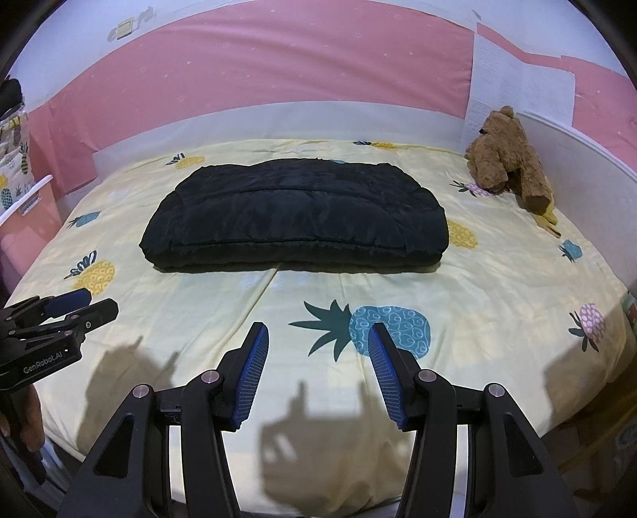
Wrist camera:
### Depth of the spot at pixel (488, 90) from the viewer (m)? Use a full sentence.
The estimated depth of the spot at pixel (488, 90) from the camera is 0.651 m.

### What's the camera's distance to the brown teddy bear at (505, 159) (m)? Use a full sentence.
In camera coordinates, the brown teddy bear at (505, 159) has a depth of 0.559 m.

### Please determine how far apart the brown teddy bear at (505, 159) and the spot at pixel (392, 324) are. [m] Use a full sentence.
A straight line from the brown teddy bear at (505, 159) to the spot at pixel (392, 324) would be 0.719 m long.

